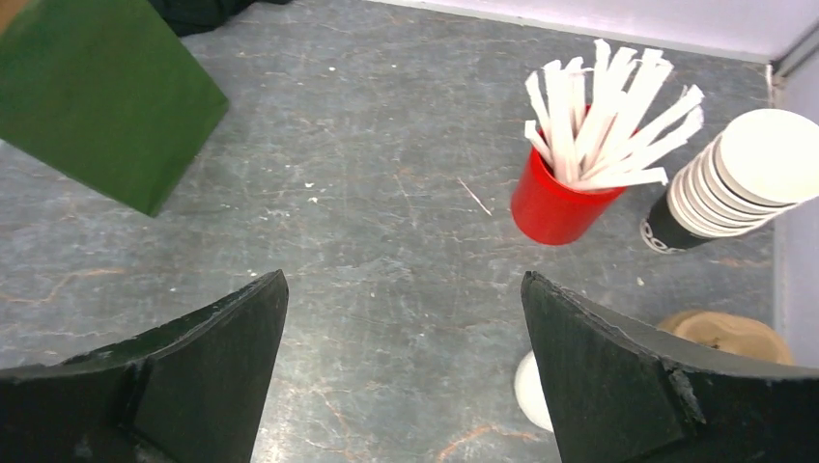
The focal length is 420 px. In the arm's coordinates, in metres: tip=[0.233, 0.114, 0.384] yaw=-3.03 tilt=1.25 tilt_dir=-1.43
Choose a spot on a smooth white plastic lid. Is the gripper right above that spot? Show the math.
Smooth white plastic lid: at (769, 145)
Going straight down, the gripper lands at: (429, 357)
Error right in the image: about 0.297 m
Error up in the image: about 0.158 m
Image right, in the arm's axes = (cos(yaw), sin(yaw)) = (cos(-3.03), sin(-3.03)) = (-0.994, -0.111)
Image up, in the arm's axes = (-sin(yaw), cos(yaw)) = (0.111, -0.994)
Move = error right * image right + error up * image up = 0.297 * (-0.994, -0.111) + 0.158 * (0.111, -0.994) = (-0.278, -0.190) m
Target = tip + move = (0.233, 0.114) + (-0.278, -0.190) = (-0.045, -0.076) m
Length of the move = sqrt((-0.278)^2 + (-0.190)^2) = 0.337 m
Lined up (within 0.02 m)? 0.337 >= 0.02, so no
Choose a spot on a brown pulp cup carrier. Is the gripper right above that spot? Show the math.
Brown pulp cup carrier: at (738, 335)
Going straight down, the gripper lands at: (429, 357)
Error right in the image: about 0.307 m
Error up in the image: about 0.013 m
Image right, in the arm's axes = (cos(yaw), sin(yaw)) = (cos(-3.03), sin(-3.03)) = (-0.994, -0.111)
Image up, in the arm's axes = (-sin(yaw), cos(yaw)) = (0.111, -0.994)
Move = error right * image right + error up * image up = 0.307 * (-0.994, -0.111) + 0.013 * (0.111, -0.994) = (-0.304, -0.047) m
Target = tip + move = (0.233, 0.114) + (-0.304, -0.047) = (-0.071, 0.067) m
Length of the move = sqrt((-0.304)^2 + (-0.047)^2) = 0.308 m
Lined up (within 0.02 m)? 0.308 >= 0.02, so no
